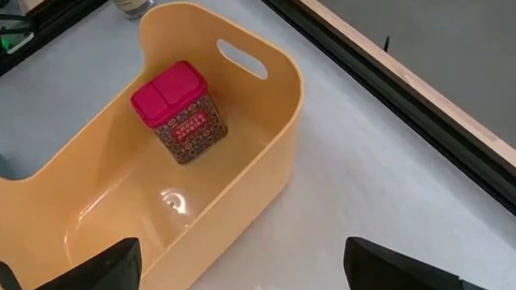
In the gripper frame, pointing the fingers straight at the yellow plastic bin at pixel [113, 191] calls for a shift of 12 cm left and 8 cm down.
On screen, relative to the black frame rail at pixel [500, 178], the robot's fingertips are lower.
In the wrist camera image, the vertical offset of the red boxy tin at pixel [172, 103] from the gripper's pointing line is 2 cm up.
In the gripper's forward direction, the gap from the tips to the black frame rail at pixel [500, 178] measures 17 cm.
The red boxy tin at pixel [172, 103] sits 31 cm from the camera.
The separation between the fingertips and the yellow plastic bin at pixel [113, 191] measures 31 cm.
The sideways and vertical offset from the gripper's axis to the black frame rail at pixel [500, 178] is 22 cm right and 3 cm down.
